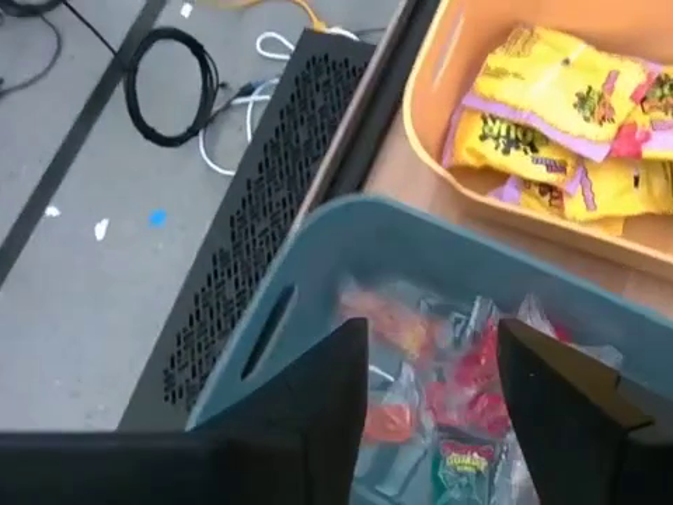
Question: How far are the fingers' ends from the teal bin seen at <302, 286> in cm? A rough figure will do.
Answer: about 11 cm

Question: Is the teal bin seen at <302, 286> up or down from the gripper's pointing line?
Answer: down

